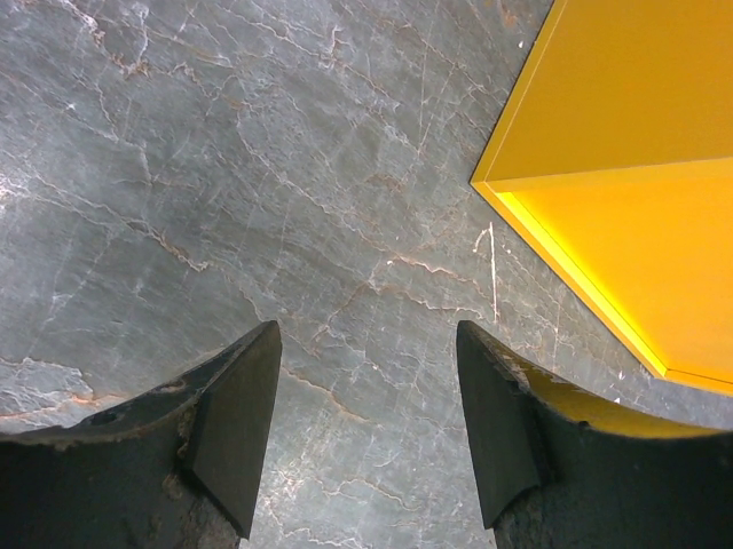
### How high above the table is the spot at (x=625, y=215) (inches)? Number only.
3.0

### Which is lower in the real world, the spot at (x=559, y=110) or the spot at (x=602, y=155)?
spot at (x=559, y=110)

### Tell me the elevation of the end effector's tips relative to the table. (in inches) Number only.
3.0

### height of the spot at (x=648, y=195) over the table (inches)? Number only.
3.7

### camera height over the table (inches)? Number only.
7.8

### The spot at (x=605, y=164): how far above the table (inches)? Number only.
3.4

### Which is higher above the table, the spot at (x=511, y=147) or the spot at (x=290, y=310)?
spot at (x=511, y=147)

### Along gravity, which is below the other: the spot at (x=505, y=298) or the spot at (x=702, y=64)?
spot at (x=505, y=298)

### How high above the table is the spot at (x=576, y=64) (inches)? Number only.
1.7

